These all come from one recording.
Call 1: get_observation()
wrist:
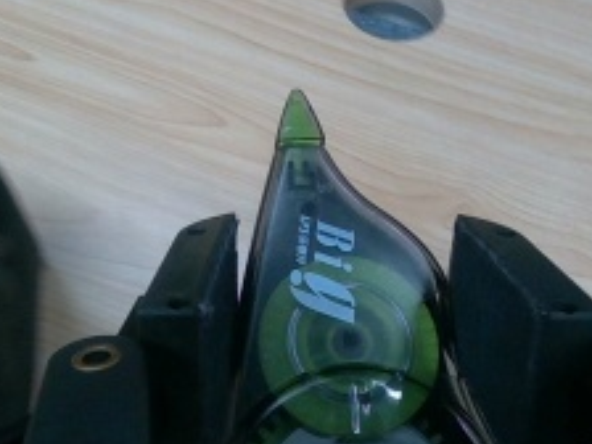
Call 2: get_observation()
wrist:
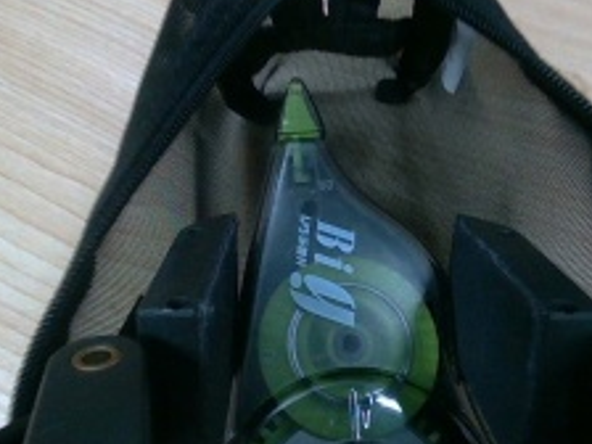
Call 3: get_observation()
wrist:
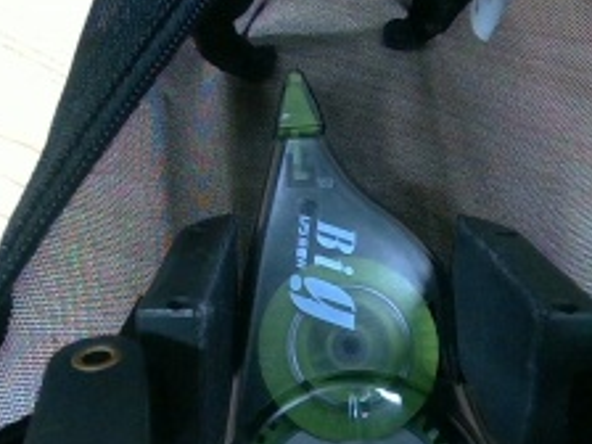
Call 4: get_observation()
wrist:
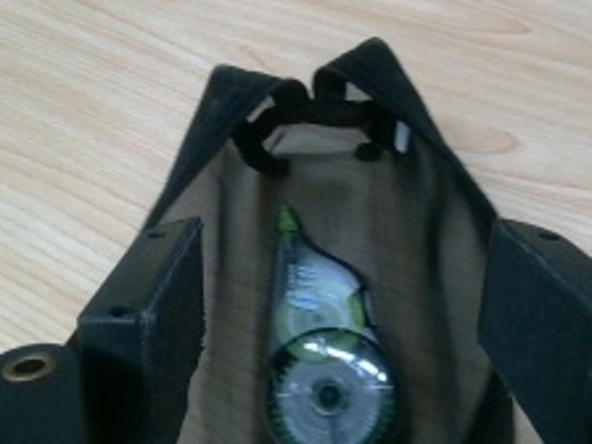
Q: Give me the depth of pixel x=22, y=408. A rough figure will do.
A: 60mm
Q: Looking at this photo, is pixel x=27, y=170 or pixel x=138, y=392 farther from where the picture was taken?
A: Pixel x=27, y=170
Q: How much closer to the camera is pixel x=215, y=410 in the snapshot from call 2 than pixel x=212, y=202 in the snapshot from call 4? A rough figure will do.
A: 169mm
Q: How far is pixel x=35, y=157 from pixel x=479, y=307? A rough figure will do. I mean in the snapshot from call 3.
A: 120mm
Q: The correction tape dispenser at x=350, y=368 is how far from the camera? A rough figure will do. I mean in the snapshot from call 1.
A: 76mm
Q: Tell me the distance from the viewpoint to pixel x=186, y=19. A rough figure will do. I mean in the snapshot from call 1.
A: 280mm
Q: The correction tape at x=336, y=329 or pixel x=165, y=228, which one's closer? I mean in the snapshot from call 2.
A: The correction tape at x=336, y=329
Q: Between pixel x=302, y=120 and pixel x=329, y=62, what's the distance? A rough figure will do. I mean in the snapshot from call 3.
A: 64mm
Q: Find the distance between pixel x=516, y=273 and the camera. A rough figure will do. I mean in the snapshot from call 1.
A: 80mm
